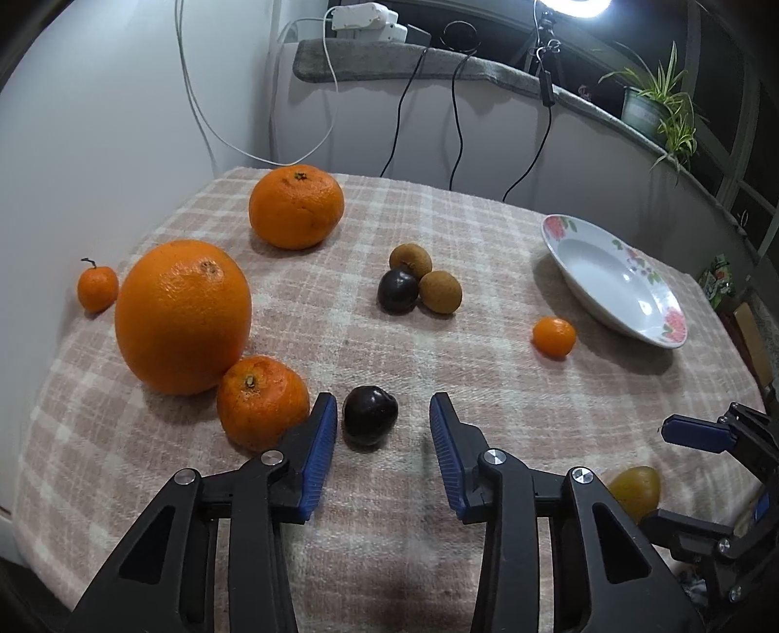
To bring the flowered plate at [612, 280] to the middle of the view, should the image content be dragged right or left?
A) right
B) left
B)
A person stands in front of the camera, facing it. Which of their hands, left or right, is nearer to the flowered plate at [612, 280]?
A) right
B) left
B)
